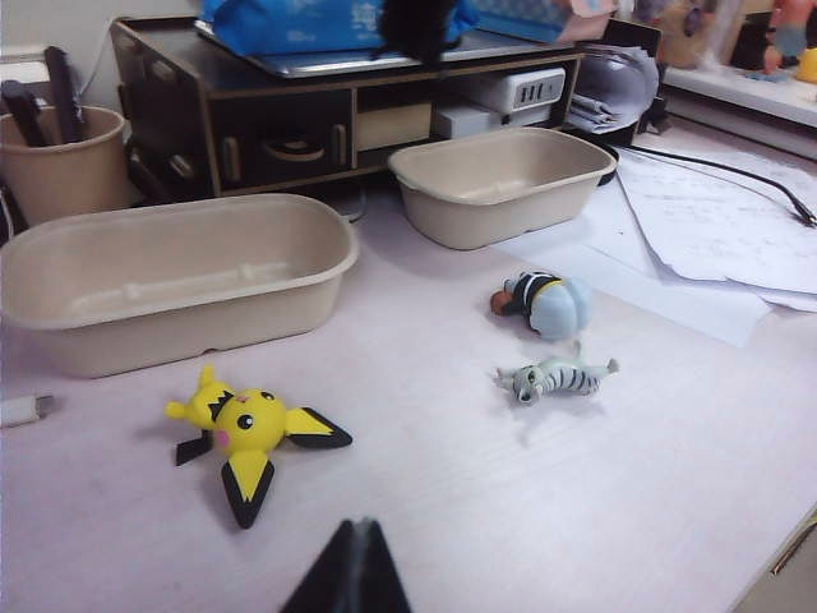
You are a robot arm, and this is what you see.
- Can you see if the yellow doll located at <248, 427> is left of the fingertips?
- yep
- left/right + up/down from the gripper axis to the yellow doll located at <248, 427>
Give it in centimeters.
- 6.5 cm left, then 8.5 cm down
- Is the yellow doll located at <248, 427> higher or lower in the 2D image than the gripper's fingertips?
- higher
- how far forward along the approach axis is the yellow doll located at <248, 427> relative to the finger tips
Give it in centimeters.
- 12.7 cm
